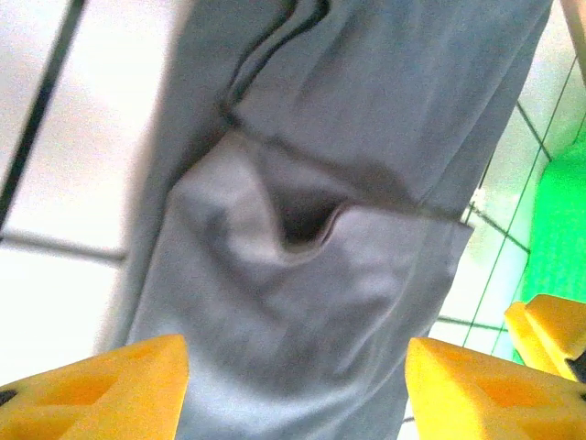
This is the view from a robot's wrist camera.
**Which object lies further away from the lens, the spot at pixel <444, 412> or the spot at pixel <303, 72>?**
the spot at pixel <303, 72>

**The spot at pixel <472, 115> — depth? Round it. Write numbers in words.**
twenty-six centimetres

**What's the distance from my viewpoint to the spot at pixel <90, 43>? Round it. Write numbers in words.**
eleven centimetres

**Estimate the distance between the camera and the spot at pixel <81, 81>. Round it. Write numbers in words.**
eleven centimetres

